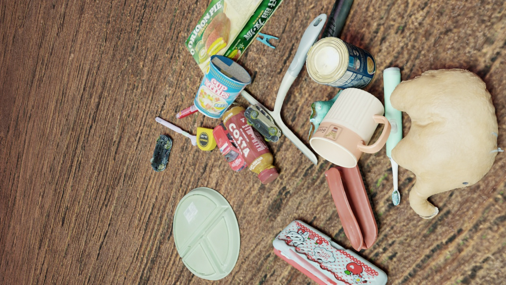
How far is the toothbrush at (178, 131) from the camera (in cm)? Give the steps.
Opposite edges: (156, 117), (196, 143)
Actual size parallel to the image plane ≈ 12.8 cm
Size in pixels = √((196 − 156)² + (143 − 117)²) = 48 px
Focal length ≈ 360 px
Distance = focal length × actual size / size in pixels = 360 × 12.8 / 48 = 96.0 cm
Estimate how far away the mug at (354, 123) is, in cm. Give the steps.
Opposite edges: (376, 97), (332, 163)
Actual size parallel to the image plane ≈ 12.6 cm
Size in pixels = √((376 − 332)² + (163 − 97)²) = 79 px
Distance = focal length × actual size / size in pixels = 360 × 12.6 / 79 = 57.4 cm
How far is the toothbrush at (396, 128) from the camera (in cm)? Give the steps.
Opposite edges: (391, 67), (396, 206)
Actual size parallel to the image plane ≈ 22.6 cm
Size in pixels = √((396 − 391)² + (206 − 67)²) = 139 px
Distance = focal length × actual size / size in pixels = 360 × 22.6 / 139 = 58.5 cm
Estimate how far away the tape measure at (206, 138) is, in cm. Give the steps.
Opposite edges: (206, 127), (206, 151)
Actual size parallel to the image plane ≈ 5.6 cm
Size in pixels = 151 − 127 = 24 px
Distance = focal length × actual size / size in pixels = 360 × 5.6 / 24 = 84.0 cm
